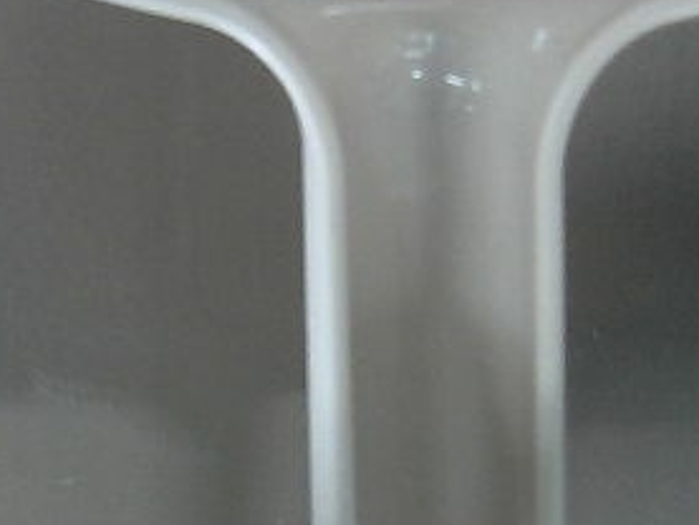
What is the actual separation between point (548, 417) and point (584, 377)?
0.070 meters

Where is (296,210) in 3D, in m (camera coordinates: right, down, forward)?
(-0.009, -0.009, 0.206)

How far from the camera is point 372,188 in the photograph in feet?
0.502

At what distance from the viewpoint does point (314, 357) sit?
14.9 cm

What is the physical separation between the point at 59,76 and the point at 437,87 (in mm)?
75

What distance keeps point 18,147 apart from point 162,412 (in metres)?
0.052

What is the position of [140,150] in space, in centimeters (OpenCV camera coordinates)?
(-3.5, -1.9, 20.2)

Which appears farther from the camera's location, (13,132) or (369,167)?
(13,132)

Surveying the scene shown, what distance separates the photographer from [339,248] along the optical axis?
0.149m

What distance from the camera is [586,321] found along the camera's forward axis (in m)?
0.214

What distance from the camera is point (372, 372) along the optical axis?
15.2 cm

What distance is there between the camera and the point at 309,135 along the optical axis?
0.149 metres

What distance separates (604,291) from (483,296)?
6.6 centimetres

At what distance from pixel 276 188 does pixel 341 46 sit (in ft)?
0.188

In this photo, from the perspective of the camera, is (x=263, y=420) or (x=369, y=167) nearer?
(x=369, y=167)

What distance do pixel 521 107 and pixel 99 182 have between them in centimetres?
8.3

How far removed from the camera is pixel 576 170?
8.19 inches

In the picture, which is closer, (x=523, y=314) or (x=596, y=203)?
(x=523, y=314)

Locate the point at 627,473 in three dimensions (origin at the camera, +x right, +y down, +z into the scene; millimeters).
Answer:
(52, 40, 221)

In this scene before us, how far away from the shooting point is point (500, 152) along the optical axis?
0.498 ft

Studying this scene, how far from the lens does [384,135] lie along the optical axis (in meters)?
0.153
